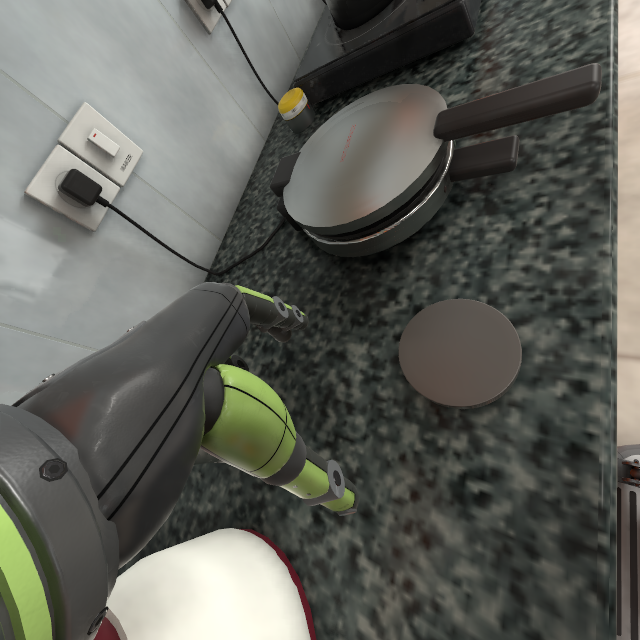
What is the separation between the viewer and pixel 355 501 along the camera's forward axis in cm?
14.9

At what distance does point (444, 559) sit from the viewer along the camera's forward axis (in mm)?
242

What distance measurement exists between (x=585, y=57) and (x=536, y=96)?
212mm

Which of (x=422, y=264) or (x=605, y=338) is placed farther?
(x=422, y=264)

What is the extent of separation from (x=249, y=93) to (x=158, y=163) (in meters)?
0.306

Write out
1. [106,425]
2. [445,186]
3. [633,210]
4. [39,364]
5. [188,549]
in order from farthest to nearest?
[633,210] > [39,364] > [445,186] > [188,549] > [106,425]

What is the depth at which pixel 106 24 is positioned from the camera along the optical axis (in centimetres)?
43.8

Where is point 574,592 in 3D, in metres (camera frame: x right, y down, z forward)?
(0.176, 0.188, 0.200)

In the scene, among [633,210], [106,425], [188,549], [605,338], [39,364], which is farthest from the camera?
[633,210]

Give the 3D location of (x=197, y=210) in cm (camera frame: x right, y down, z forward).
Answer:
(-24.5, -21.9, 58.0)

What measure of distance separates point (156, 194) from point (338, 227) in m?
0.376

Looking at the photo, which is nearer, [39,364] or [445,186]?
[445,186]

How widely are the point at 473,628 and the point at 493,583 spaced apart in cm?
3.5

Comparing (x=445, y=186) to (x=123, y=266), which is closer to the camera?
(x=445, y=186)

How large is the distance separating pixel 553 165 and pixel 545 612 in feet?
1.341

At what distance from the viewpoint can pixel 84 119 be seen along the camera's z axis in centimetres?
41.9

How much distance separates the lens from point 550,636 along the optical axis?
198 millimetres

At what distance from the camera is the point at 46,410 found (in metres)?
0.063

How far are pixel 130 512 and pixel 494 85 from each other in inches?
23.05

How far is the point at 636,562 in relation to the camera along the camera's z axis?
1.848 ft

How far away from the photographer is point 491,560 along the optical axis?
22.7 centimetres

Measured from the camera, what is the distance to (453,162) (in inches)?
13.29

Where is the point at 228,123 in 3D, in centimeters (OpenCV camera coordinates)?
(-19.6, -42.1, 62.1)
